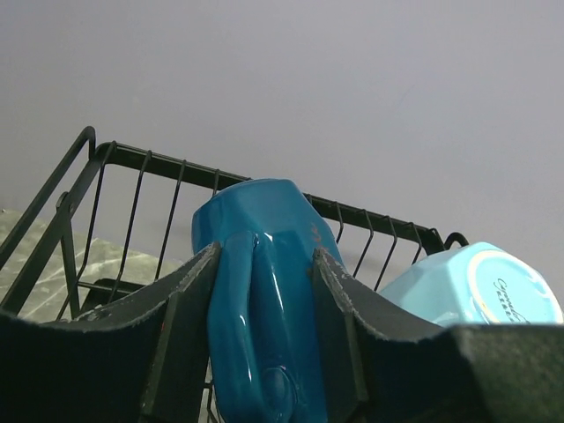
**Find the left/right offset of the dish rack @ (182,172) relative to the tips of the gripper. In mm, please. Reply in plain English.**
The off-center distance of the dish rack @ (182,172) from the gripper centerline is 64 millimetres left.

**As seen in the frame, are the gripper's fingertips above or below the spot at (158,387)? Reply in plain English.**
In the frame, the gripper's fingertips are above the spot at (158,387).

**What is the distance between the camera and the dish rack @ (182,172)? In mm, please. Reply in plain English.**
From the viewpoint of this photo, the dish rack @ (182,172) is 243 millimetres away.

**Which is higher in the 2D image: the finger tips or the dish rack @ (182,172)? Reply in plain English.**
In the 2D image, the dish rack @ (182,172) appears higher than the finger tips.

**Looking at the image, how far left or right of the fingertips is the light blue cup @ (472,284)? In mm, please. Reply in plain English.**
The arm's lateral step to align the jaws with the light blue cup @ (472,284) is 93 millimetres right.

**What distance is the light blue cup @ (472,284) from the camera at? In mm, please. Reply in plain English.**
In camera coordinates, the light blue cup @ (472,284) has a depth of 155 millimetres.

